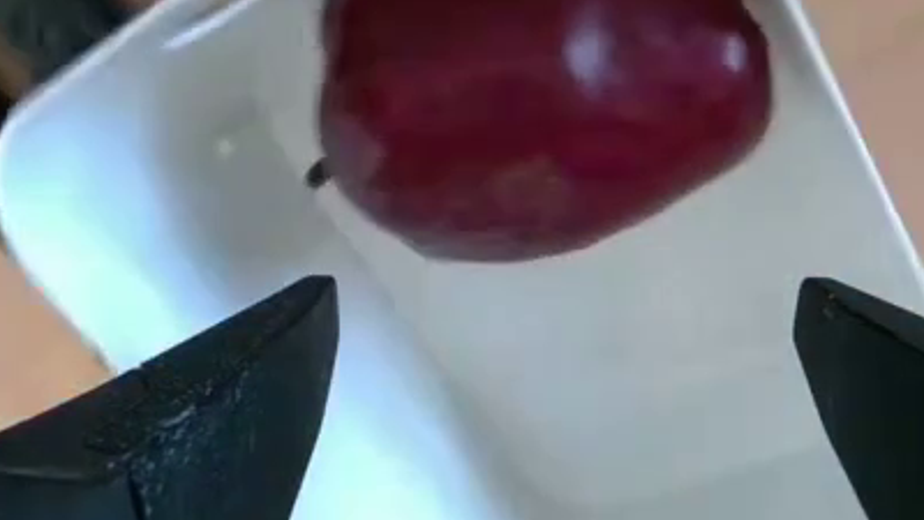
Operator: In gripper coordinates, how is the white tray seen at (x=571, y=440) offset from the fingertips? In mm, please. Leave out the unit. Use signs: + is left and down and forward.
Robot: [-13, 101, 92]
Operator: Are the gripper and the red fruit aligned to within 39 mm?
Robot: Yes
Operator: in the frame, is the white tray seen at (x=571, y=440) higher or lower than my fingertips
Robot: Lower
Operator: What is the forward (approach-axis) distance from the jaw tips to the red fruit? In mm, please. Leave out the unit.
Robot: 16
